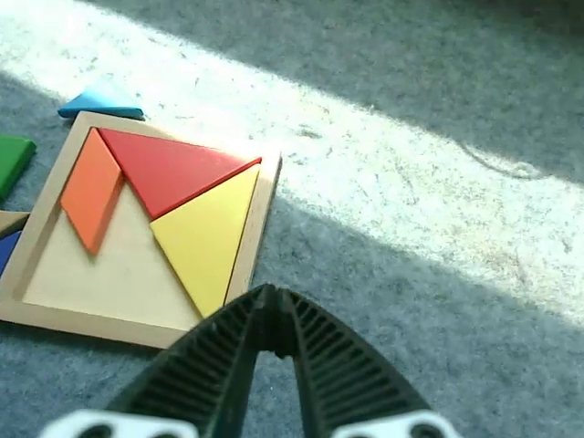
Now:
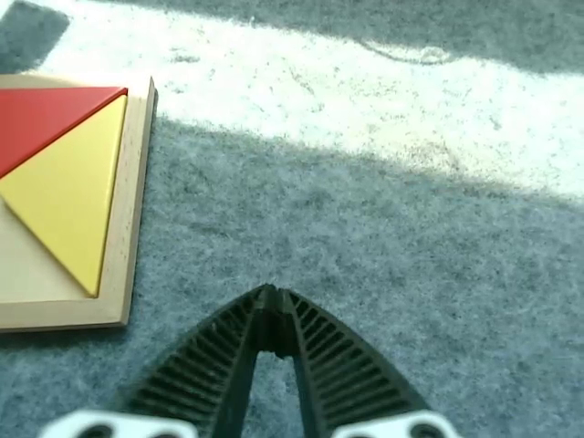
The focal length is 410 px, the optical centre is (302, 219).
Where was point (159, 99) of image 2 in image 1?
[282, 167]
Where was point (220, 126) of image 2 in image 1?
[328, 202]
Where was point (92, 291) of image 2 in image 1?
hidden
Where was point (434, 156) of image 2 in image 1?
[506, 266]
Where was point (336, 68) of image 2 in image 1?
[435, 167]
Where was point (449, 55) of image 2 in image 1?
[538, 172]
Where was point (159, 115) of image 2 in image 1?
[280, 182]
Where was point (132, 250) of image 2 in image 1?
hidden
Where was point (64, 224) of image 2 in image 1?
[201, 268]
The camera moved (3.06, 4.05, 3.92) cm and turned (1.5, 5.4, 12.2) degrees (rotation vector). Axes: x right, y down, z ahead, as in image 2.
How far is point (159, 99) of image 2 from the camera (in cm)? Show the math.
Match in image 1: (282, 167)
Lens distortion: small
Without the rotation = (282, 167) rotated by (-1.5, -5.4, -12.2) degrees = (234, 187)
Disparity in y = 187 − 99 = 88 px
Pixels from centre = 187 − 219 = -32 px
Depth = (focal length × move down − pixels from centre × move ahead) ÷ disparity = (410 × 4.05 − (-32) × 3.92) ÷ 88 = (1660.5 − (-125.44)) ÷ 88 = 1785.94 ÷ 88 = 20.3 cm
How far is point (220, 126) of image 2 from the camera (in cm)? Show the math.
Match in image 1: (328, 202)
Lens distortion: small
Without the rotation = (328, 202) rotated by (-1.5, -5.4, -12.2) degrees = (287, 212)
Disparity in y = 212 − 126 = 86 px
Pixels from centre = 212 − 219 = -7 px
Depth = (focal length × move down − pixels from centre × move ahead) ÷ disparity = (410 × 4.05 − (-7) × 3.92) ÷ 86 = (1660.5 − (-27.44)) ÷ 86 = 1687.94 ÷ 86 = 19.6 cm
